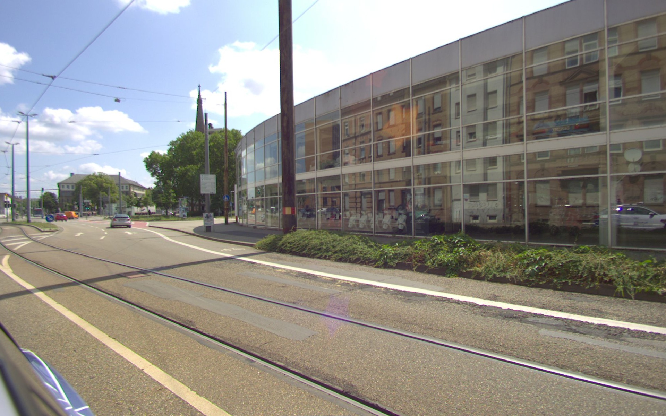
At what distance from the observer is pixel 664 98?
8736 mm

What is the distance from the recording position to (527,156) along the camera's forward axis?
10.8 metres

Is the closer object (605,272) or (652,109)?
(605,272)

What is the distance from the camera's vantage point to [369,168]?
50.1 ft

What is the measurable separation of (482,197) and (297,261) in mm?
19519

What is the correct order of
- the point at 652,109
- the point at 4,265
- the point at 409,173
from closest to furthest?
the point at 652,109
the point at 4,265
the point at 409,173

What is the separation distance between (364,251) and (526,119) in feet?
21.8

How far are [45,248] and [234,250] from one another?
861cm

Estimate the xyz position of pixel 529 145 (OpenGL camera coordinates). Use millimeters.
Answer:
(6264, 1847, -10734)

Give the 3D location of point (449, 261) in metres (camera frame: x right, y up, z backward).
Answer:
(2.62, -1.15, -7.42)

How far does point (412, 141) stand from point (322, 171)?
7.56 metres

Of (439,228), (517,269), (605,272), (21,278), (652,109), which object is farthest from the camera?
(439,228)

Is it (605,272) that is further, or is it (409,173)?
(409,173)

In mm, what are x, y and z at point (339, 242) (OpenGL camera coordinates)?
(358, -1029, -10340)

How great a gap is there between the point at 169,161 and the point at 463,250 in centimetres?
8026

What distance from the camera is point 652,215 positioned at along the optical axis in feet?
66.6

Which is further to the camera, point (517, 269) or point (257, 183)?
point (257, 183)

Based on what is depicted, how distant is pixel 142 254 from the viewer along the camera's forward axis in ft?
38.7

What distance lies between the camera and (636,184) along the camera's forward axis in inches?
355

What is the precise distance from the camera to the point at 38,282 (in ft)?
23.5

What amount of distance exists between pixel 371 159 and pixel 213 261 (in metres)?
8.01

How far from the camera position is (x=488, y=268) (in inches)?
274

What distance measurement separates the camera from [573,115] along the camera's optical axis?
1173 cm
